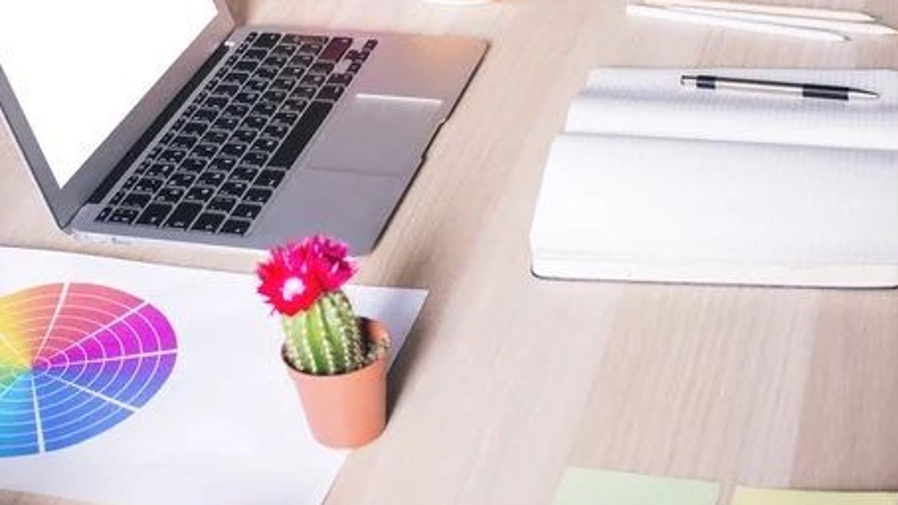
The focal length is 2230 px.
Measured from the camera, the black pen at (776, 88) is 1.44 metres away.
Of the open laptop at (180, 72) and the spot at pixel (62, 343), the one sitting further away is the open laptop at (180, 72).
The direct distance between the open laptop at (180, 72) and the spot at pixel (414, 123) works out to 0.18 metres.
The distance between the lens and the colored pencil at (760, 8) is 1.56 metres.
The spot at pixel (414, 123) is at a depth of 1.48 metres.
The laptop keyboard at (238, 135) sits 1.48 metres from the camera.
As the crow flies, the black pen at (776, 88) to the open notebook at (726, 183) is 0.13 metres.
